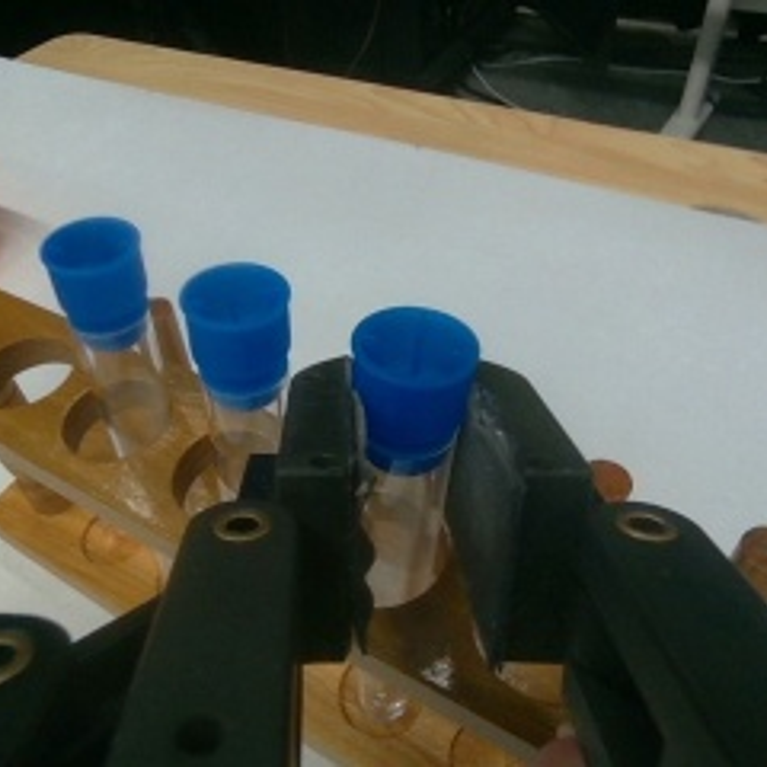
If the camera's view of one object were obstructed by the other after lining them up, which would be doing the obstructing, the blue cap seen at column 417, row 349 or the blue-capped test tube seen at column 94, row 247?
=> The blue cap.
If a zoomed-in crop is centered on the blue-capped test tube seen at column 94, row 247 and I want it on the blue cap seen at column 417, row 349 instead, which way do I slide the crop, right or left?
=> Right.
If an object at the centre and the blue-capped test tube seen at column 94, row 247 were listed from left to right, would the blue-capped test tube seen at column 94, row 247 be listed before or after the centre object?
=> Before.
